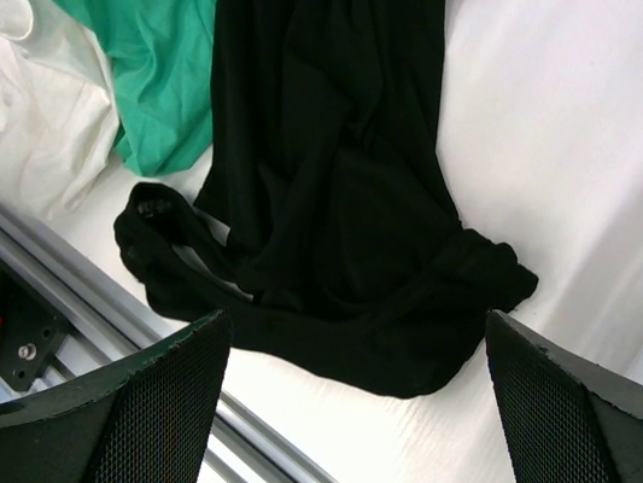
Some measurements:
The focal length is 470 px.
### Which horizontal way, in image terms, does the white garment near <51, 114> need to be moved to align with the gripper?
right

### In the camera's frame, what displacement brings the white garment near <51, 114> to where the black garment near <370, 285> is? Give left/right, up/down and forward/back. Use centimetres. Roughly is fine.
26 cm to the right, then 13 cm down, then 7 cm back

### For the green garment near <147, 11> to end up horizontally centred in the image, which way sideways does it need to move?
right

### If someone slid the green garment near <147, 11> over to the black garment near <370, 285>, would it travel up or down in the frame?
down

